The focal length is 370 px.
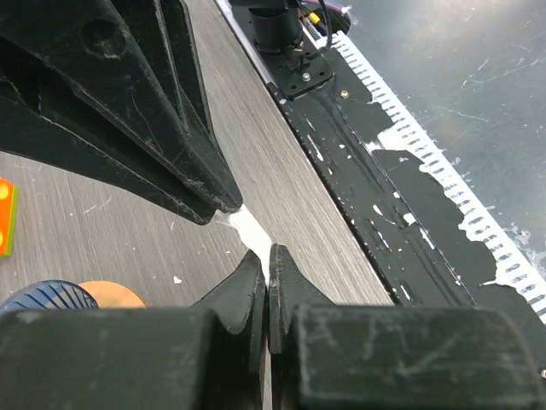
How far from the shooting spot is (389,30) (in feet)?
1.620

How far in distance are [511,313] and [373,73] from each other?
313 millimetres

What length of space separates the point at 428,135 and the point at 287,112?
17.1 cm

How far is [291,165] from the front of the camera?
0.437 metres

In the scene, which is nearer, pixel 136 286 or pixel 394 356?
pixel 394 356

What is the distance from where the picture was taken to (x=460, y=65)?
452 millimetres

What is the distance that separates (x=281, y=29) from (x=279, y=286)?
44.1 centimetres

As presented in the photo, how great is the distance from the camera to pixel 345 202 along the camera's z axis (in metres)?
0.407

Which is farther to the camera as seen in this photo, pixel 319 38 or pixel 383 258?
pixel 319 38

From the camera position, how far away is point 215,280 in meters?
0.394

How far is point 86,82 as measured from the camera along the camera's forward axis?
0.082 meters

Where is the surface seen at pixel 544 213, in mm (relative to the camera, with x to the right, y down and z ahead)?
(272, 9, 365)

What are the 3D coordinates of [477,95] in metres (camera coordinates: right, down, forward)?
(0.241, -0.129, 0.432)

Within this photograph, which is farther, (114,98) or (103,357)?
(114,98)

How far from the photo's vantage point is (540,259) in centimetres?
34.8

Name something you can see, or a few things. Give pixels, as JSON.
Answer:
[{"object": "filter", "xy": [253, 231]}]

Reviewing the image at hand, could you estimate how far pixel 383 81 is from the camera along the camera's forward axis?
0.461m

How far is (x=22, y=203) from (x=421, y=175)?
49.3cm
